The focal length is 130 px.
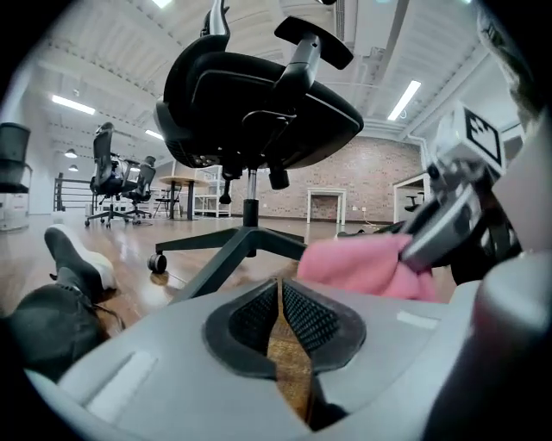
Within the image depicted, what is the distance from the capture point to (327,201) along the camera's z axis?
10.416 feet

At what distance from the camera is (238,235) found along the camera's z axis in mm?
339

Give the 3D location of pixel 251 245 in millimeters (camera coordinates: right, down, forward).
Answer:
(-72, 83, 363)

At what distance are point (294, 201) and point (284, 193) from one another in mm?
357

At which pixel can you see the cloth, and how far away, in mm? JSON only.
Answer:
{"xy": [353, 262], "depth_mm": 108}

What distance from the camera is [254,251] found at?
408 millimetres

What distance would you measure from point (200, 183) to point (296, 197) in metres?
2.32

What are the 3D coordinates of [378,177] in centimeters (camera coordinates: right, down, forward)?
(271.8, -107.2, 288.6)

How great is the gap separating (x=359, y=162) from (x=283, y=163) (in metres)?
3.60

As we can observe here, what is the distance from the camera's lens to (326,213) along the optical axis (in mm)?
3184

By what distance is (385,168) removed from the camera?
2.83m

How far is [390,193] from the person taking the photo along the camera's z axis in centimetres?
280.1

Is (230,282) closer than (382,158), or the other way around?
(230,282)

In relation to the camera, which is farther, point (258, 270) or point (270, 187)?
point (270, 187)

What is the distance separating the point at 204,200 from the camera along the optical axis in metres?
3.83

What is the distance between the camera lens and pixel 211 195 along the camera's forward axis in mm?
3504

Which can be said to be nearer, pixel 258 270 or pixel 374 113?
pixel 258 270

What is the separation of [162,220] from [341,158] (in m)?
4.24
